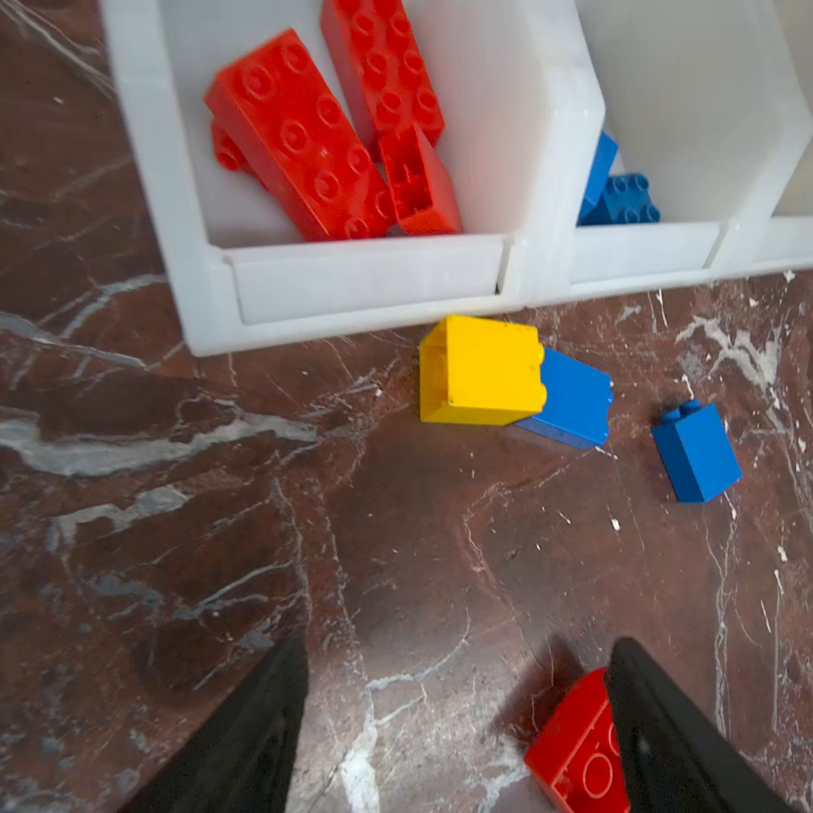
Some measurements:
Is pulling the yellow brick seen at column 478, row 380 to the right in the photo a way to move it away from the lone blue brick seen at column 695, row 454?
No
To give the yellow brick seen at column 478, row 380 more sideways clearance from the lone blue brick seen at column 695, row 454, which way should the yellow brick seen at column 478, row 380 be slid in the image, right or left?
Left
